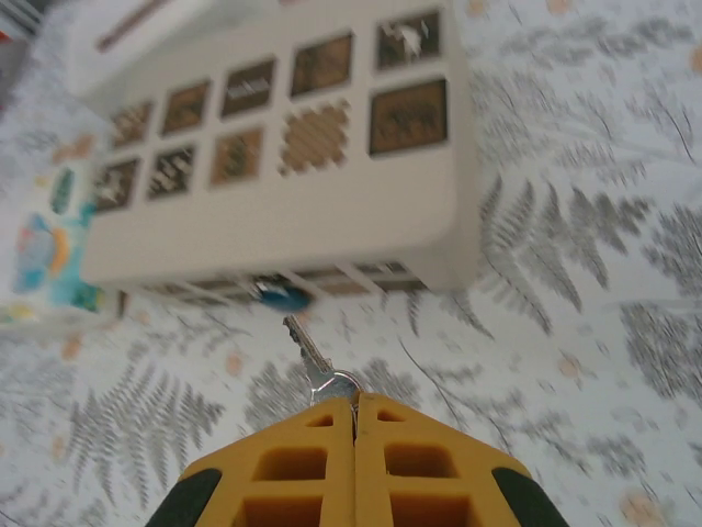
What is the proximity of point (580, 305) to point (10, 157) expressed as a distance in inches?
26.58

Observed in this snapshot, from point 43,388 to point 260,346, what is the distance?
23.2cm

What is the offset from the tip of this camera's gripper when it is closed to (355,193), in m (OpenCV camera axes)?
(0.001, -0.066, 0.111)

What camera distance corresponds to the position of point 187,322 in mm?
336

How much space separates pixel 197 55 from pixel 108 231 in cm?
13.6

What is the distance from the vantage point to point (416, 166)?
0.643ft

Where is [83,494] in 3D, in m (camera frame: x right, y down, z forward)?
(-0.202, 0.174, 0.322)

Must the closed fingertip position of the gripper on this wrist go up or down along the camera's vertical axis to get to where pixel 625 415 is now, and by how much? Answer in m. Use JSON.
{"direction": "down", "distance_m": 0.038}

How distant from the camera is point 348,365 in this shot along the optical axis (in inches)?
10.60

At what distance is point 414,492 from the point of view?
0.195ft

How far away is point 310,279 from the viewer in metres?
0.246

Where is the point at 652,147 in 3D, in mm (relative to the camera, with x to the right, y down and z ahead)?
(166, -64, 237)

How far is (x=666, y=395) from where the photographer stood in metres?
0.199

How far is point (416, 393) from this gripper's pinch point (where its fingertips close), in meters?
0.162

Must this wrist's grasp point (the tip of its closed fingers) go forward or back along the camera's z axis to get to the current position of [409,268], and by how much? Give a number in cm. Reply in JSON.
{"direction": "forward", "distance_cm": 12.0}

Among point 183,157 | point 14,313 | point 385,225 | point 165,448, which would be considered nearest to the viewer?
point 385,225

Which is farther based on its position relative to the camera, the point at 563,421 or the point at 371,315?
the point at 371,315

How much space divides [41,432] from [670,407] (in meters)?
0.450

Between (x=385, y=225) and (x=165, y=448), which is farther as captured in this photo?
(x=165, y=448)

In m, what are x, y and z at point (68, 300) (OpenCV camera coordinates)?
(-0.221, 0.029, 0.333)

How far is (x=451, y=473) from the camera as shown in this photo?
0.066 metres

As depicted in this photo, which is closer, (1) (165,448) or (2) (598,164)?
(2) (598,164)

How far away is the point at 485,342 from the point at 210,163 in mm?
190

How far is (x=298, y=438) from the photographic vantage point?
0.073m

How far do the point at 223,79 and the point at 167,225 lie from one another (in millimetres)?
102

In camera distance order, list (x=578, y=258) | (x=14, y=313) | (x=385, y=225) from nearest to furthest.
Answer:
1. (x=385, y=225)
2. (x=578, y=258)
3. (x=14, y=313)

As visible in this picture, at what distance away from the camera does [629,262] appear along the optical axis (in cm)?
22.3
